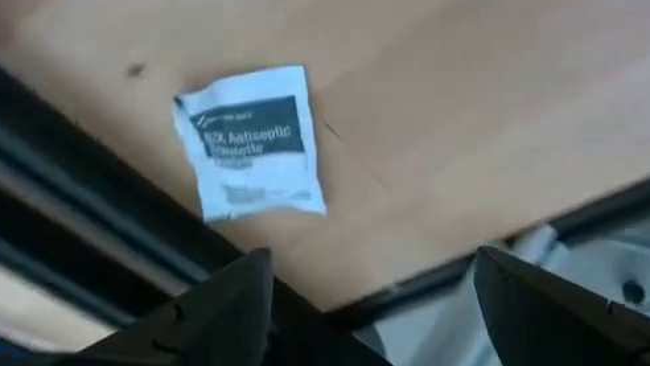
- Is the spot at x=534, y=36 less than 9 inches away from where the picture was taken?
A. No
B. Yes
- B.
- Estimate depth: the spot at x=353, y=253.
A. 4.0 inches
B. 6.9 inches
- B.
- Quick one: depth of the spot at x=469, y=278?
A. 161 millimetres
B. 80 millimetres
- A.
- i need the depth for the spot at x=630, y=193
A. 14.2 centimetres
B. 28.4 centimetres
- A.
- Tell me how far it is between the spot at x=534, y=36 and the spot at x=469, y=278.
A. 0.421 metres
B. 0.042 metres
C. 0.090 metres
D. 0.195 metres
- C.
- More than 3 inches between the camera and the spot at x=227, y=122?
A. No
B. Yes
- B.
